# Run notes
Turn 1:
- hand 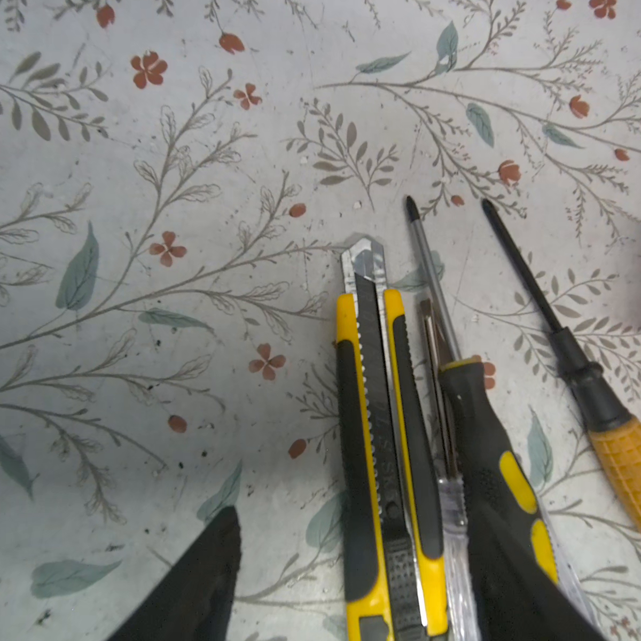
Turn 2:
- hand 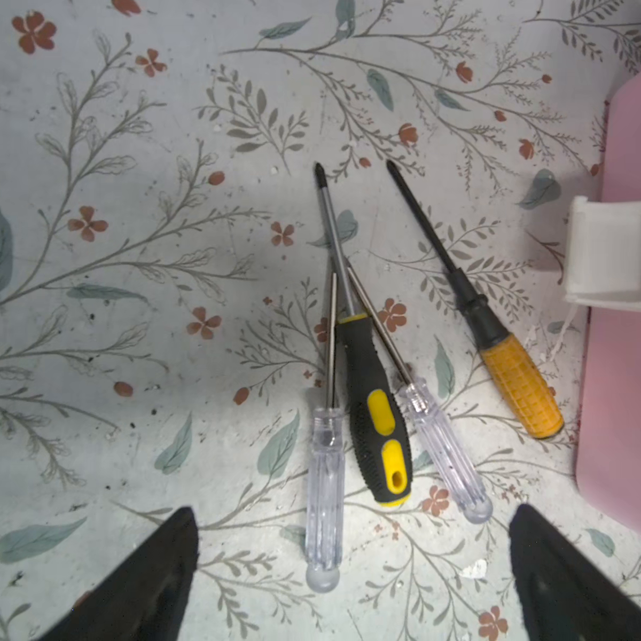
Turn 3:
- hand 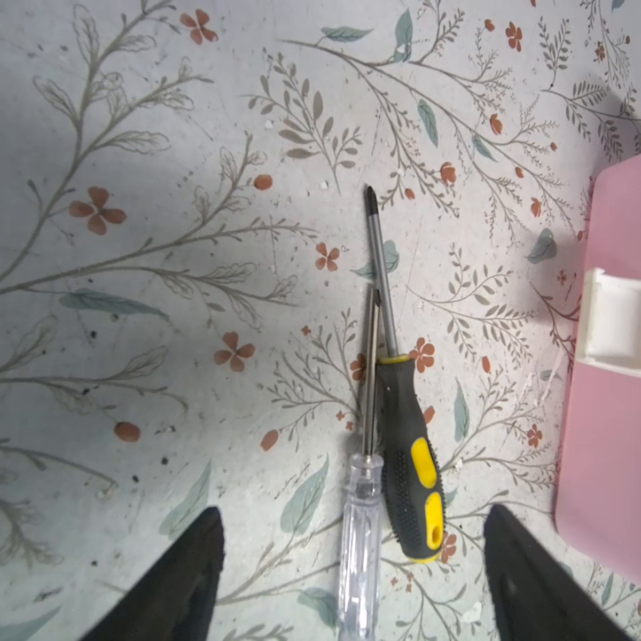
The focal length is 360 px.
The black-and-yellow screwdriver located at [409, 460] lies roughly 2.6 inches from the fingertips.
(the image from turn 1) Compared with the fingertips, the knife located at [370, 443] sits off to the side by 0.3 inches right.
